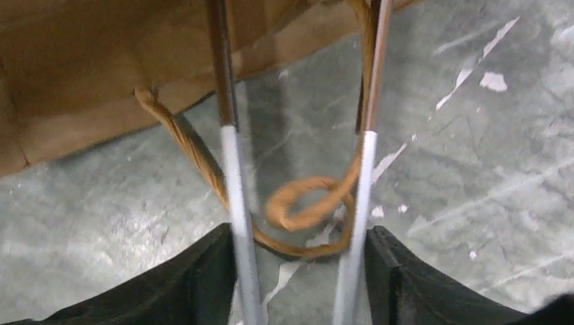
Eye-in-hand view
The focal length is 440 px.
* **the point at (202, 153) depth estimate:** 16.1 centimeters
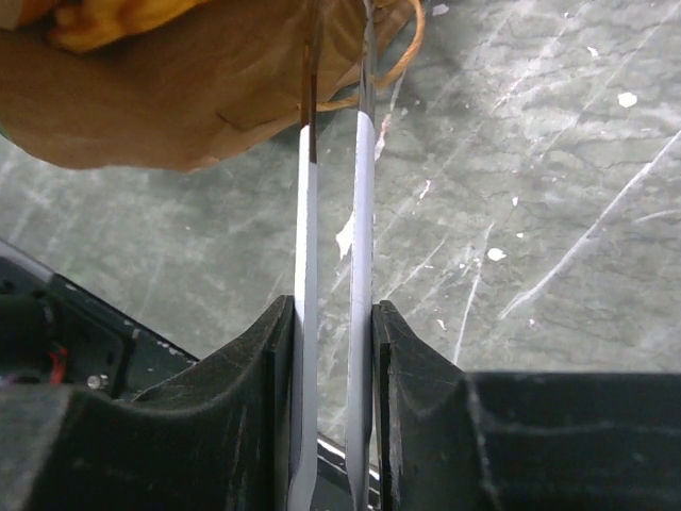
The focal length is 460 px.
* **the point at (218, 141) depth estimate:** 29.0 centimeters
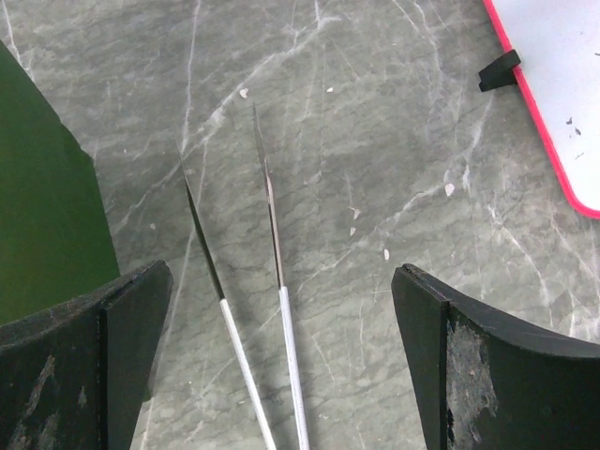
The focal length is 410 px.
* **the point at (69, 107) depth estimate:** 36.5 centimeters
